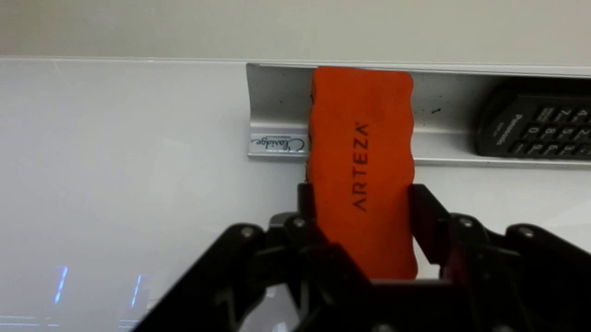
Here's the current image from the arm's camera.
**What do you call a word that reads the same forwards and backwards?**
A palindrome

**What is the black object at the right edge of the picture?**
It is a black Panasonic remote control with rows of number buttons.

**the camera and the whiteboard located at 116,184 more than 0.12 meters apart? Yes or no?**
Yes

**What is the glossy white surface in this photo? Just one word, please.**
Whiteboard

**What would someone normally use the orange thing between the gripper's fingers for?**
Wiping marker off a board

